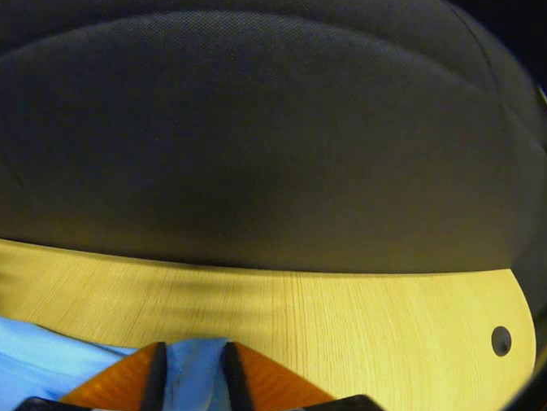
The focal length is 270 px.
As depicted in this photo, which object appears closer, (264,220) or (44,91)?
(44,91)

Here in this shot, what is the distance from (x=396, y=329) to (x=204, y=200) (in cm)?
23.2

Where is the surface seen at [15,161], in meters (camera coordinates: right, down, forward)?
(-0.206, -0.052, 0.135)

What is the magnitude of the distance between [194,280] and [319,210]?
151 mm

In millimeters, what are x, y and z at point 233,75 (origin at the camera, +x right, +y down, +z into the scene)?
(-15, -78, 122)

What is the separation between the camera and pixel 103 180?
0.543 ft

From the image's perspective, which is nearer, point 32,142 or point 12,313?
point 32,142

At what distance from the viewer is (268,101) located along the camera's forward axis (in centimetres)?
13.5

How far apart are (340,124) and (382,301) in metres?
0.21

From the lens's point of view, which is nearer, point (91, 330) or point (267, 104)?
point (267, 104)

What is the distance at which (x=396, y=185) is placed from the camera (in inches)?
7.20

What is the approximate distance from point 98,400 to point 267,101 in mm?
175

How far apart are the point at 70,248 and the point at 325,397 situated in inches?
12.74

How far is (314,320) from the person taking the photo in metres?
0.22

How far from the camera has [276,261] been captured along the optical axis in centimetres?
25.9

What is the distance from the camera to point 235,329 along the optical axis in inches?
8.06

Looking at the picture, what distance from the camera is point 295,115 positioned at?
14.2 cm

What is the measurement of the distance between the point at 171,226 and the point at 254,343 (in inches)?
5.41

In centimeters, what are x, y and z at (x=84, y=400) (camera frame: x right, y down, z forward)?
(-5.9, 7.9, 4.8)

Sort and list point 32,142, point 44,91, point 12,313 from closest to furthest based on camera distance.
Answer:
point 44,91
point 32,142
point 12,313

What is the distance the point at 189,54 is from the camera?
109 millimetres

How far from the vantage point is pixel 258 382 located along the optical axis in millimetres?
86

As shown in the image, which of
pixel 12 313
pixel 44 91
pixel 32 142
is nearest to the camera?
pixel 44 91
